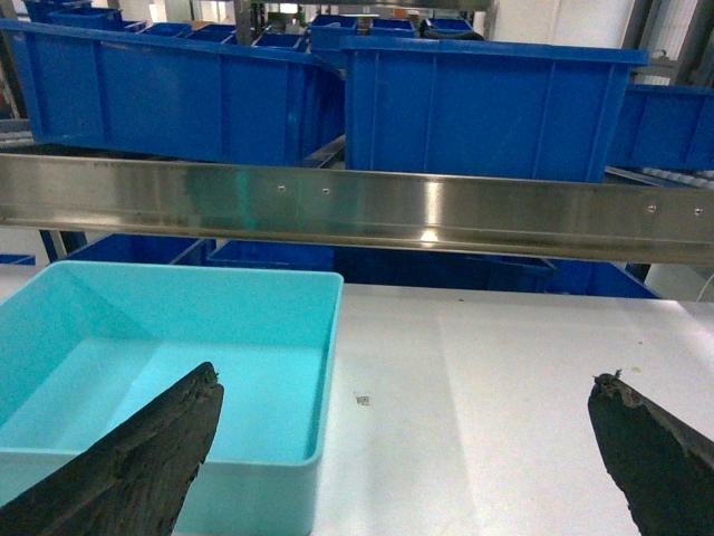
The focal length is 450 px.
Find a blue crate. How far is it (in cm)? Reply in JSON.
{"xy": [517, 111], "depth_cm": 54.1}
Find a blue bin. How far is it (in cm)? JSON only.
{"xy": [237, 88], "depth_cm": 66.3}
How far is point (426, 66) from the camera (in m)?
0.522
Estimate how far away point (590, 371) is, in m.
0.526
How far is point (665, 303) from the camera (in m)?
0.668
